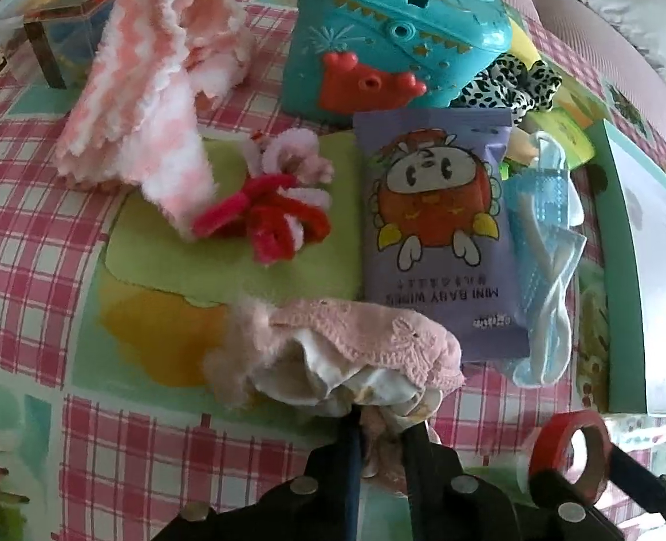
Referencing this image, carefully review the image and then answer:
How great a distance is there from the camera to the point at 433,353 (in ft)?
0.27

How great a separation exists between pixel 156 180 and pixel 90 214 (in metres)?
0.05

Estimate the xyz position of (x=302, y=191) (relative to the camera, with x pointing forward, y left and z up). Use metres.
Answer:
(0.121, 0.011, 0.028)

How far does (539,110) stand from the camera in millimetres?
186

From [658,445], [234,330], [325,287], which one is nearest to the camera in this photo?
[234,330]

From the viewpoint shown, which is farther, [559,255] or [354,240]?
[354,240]

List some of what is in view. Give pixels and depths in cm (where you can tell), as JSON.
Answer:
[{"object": "pink striped knit", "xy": [149, 101], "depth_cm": 10.1}, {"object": "checked worktop", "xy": [24, 232]}, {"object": "teal case", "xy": [396, 31], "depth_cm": 10.0}, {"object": "purple wipes pack", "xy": [437, 232], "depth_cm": 11.2}]

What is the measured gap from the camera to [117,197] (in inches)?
4.98

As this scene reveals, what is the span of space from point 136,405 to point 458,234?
0.415 feet

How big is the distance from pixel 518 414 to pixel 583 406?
5.7cm

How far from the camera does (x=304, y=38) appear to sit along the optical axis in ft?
0.37

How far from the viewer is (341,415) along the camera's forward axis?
0.328 feet

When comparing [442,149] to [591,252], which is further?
[591,252]

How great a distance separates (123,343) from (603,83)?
1.744 ft

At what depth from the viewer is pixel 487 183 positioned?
0.10 m

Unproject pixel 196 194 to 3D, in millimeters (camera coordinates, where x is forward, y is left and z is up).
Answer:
(115, 48, 28)

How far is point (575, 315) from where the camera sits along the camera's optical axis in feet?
0.56

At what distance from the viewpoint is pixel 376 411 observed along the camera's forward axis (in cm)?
9.7
